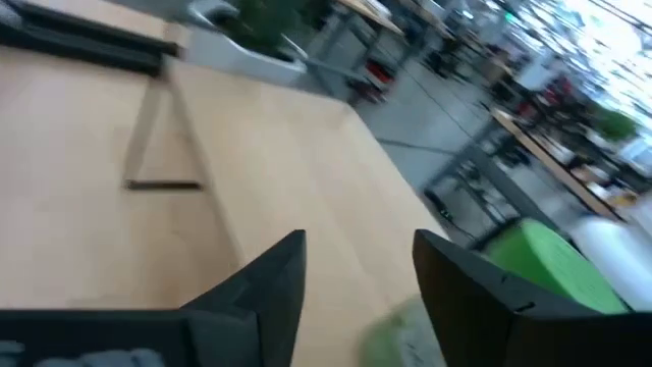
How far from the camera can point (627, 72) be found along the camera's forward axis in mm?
3536

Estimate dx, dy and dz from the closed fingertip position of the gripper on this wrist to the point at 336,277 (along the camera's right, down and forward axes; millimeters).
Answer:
(-5, 33, 78)

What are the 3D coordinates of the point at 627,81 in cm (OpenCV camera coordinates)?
(325.0, -113.9, 354.1)

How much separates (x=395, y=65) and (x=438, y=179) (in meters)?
1.687

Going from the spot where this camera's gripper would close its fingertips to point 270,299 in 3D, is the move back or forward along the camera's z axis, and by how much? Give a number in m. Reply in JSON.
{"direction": "back", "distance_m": 0.045}

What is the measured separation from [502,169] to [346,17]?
203.3cm

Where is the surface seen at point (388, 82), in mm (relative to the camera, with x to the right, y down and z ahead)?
(685, -1157, 3662)

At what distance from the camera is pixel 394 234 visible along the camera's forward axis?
0.247 m

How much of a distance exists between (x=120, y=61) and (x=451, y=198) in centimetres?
275.8

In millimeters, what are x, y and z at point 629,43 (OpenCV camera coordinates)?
(3241, -1533, 3514)

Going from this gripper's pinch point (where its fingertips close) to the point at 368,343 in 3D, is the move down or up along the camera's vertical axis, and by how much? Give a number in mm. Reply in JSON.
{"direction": "down", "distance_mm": 61}

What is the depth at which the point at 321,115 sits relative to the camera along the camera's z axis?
0.316 m

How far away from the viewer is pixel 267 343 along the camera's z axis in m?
0.063

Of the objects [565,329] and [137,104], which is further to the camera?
[137,104]

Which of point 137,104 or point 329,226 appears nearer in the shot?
point 329,226

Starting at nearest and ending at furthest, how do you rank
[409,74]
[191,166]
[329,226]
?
[329,226]
[191,166]
[409,74]

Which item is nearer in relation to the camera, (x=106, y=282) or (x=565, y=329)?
(x=565, y=329)

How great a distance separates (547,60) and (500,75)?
52.6 cm

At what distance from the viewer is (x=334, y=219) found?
22.1 centimetres

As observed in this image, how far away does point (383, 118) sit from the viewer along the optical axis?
342.4cm

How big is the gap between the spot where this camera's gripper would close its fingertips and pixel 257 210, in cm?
9.4

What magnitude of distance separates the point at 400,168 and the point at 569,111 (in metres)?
1.438

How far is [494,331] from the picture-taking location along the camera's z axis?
0.205ft

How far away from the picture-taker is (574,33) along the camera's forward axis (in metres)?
3.816

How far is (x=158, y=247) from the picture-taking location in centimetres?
29.7

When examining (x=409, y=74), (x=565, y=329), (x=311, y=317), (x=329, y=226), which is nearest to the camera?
(x=565, y=329)

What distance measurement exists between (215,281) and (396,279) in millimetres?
176
